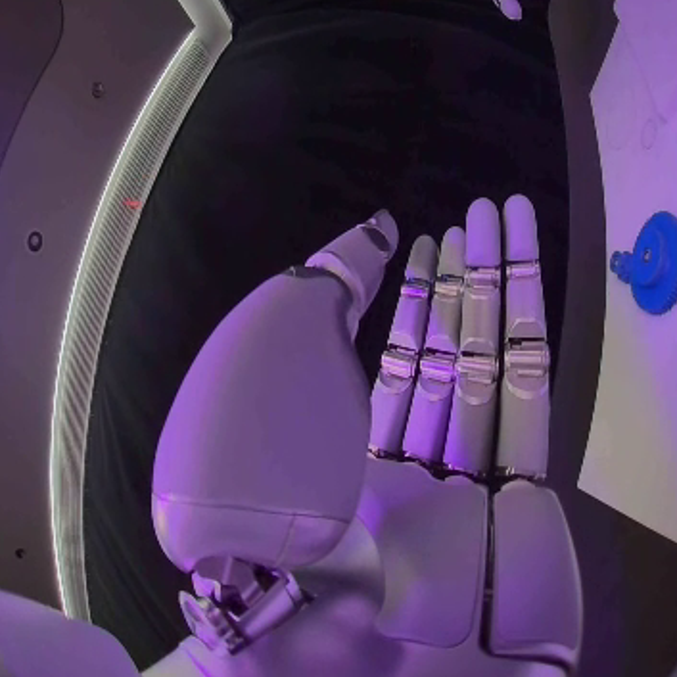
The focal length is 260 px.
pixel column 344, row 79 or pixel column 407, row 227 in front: pixel column 407, row 227
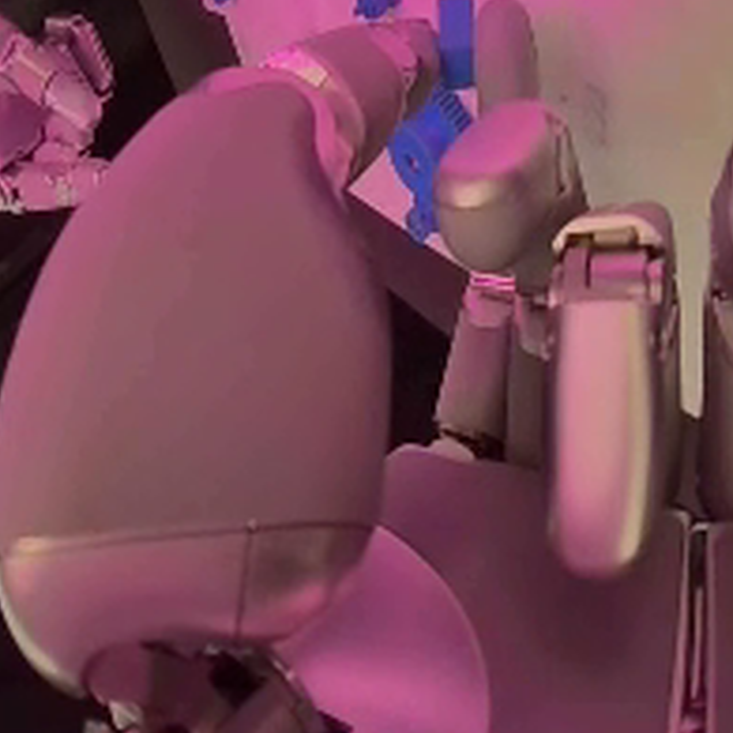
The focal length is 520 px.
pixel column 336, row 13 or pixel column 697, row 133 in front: pixel column 697, row 133
